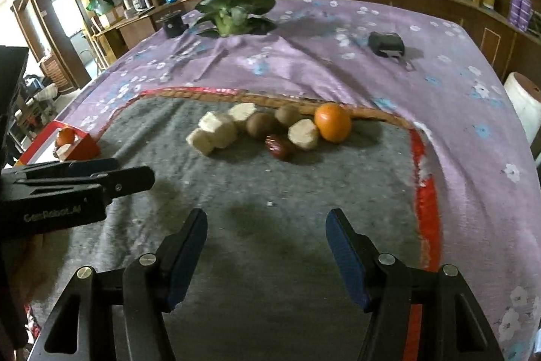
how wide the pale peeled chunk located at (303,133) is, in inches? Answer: I'd estimate 1.0 in.
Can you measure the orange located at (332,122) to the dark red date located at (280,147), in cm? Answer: That's roughly 4.7 cm.
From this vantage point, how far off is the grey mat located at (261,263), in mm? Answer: 141 mm, roughly.
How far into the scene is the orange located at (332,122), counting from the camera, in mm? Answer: 177 mm or so.
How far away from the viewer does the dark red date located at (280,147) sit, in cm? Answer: 18.8 cm.
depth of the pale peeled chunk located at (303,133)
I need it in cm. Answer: It's 19.0 cm away.
